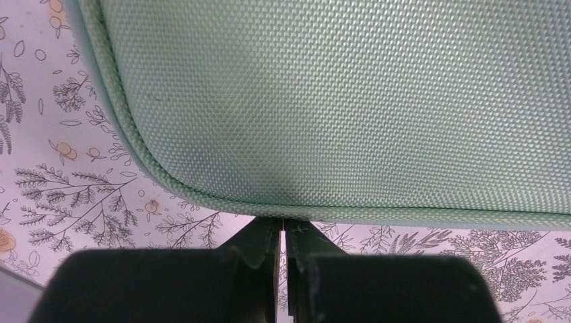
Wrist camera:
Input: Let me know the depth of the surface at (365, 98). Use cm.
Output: 8.7
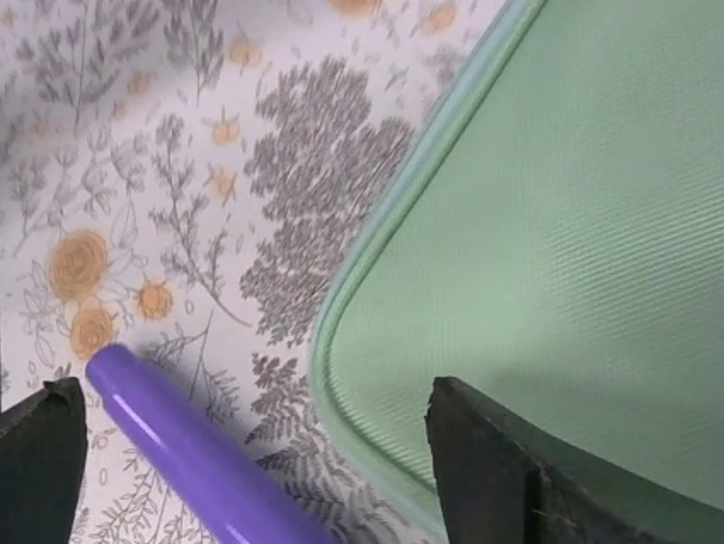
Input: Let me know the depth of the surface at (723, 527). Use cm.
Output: 7.8
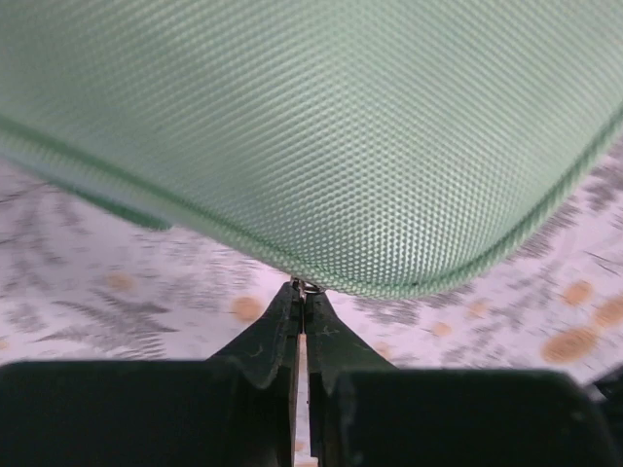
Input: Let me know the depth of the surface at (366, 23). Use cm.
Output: 8.5
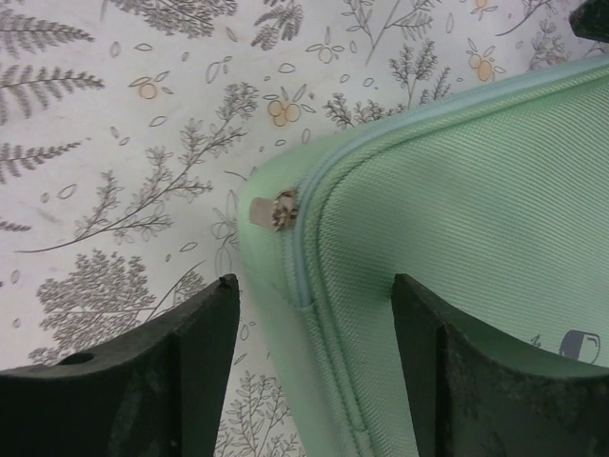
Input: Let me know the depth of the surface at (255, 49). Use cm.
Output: 21.0
